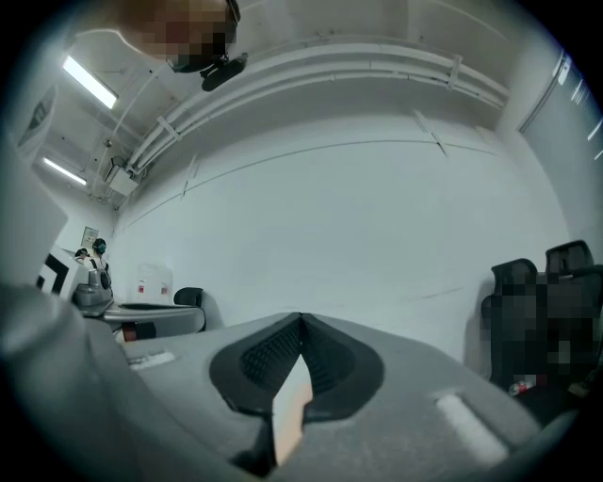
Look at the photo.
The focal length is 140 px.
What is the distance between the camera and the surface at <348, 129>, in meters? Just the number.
0.96
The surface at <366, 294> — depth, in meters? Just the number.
0.64
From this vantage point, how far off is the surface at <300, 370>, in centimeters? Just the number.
55
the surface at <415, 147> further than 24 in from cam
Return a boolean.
true
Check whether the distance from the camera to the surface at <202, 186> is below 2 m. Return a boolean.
true
